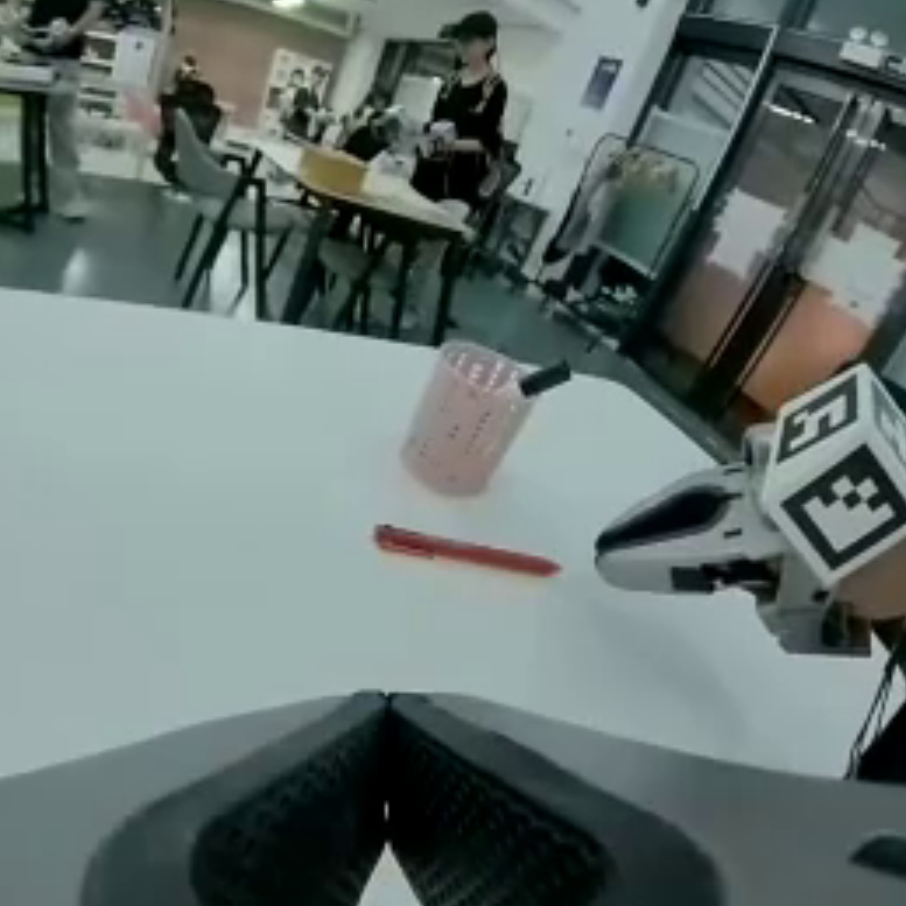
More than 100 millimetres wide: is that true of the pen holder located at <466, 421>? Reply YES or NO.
NO
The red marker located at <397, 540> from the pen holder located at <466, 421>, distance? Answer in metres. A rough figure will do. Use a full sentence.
The straight-line distance between the red marker located at <397, 540> and the pen holder located at <466, 421> is 0.11 metres.
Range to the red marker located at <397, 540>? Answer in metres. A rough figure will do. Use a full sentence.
The distance from the camera to the red marker located at <397, 540> is 0.36 metres.
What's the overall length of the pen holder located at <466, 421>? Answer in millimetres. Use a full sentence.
Measured along its longest side, the pen holder located at <466, 421> is about 126 millimetres.
